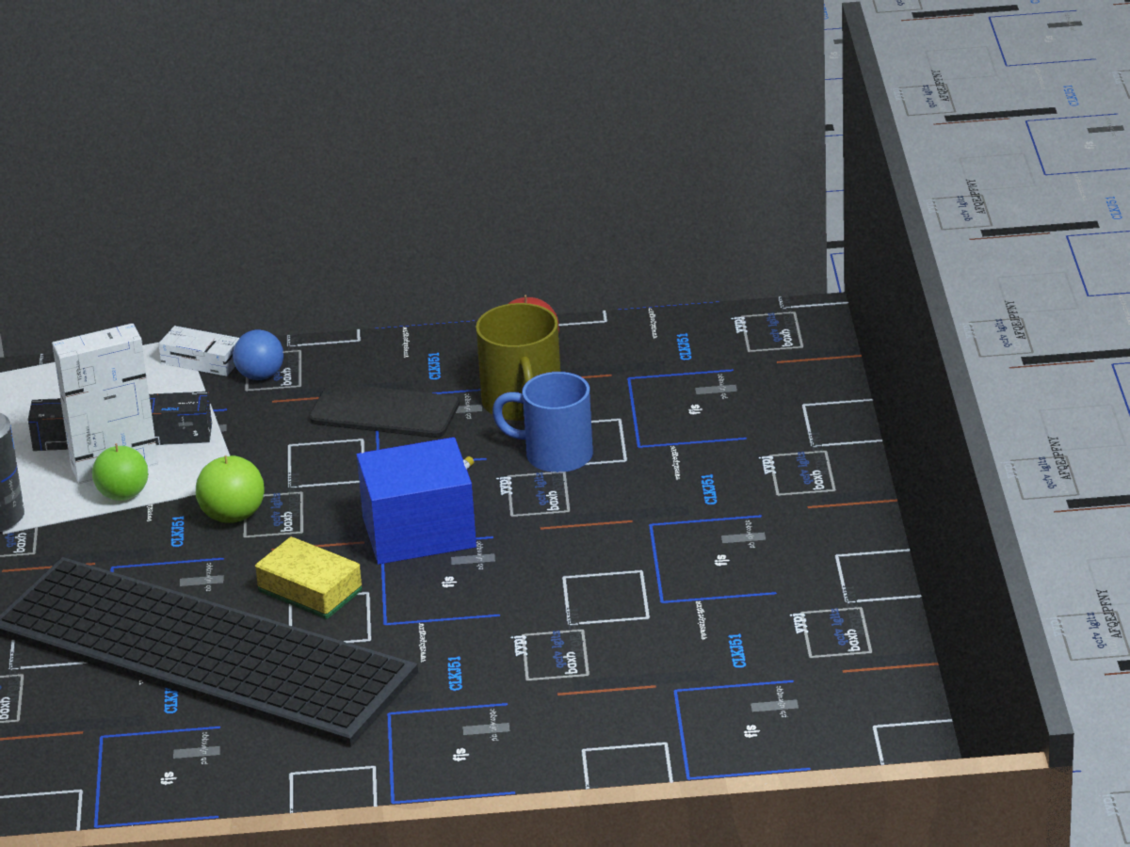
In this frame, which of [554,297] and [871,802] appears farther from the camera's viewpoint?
[554,297]

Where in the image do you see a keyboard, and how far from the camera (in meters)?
(207, 650), 3.642 meters

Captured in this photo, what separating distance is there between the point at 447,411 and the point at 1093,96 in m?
2.342

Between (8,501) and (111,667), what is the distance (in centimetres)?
28.9

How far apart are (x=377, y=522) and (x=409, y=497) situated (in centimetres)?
4.4

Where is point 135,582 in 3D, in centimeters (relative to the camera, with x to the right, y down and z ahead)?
(-44.6, 16.4, 374.6)

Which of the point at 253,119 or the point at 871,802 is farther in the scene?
the point at 253,119

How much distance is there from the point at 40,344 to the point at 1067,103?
2149 mm

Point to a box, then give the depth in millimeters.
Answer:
[416, 501], 3746 millimeters

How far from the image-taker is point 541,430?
387.8cm

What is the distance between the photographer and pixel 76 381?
385.9cm

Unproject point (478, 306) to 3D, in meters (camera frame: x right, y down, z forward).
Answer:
(-0.109, -0.148, 4.555)

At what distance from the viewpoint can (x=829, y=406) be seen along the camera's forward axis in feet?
13.069

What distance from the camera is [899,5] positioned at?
634.5cm

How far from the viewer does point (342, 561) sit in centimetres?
372.7

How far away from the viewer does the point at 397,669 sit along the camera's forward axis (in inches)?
141.77

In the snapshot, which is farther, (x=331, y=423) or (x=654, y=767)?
(x=331, y=423)

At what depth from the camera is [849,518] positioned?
380.6 cm

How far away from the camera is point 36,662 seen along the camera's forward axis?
12.037ft
